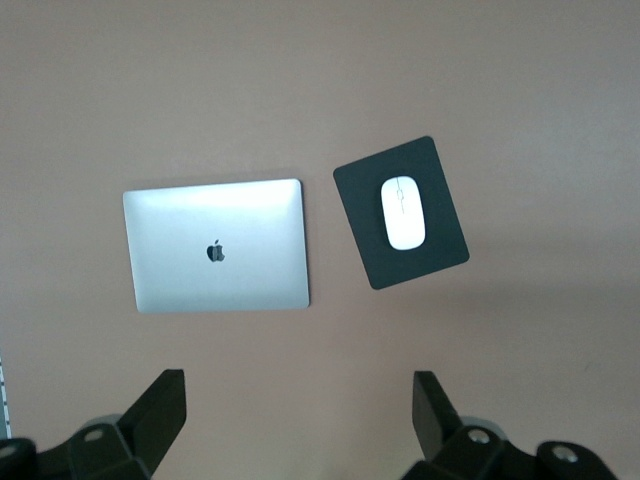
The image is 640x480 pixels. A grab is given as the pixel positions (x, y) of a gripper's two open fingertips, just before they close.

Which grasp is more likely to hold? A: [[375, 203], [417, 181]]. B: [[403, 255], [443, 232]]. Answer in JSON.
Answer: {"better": "A", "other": "slips"}

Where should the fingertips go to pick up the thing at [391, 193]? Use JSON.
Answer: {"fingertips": [[377, 217], [426, 208]]}

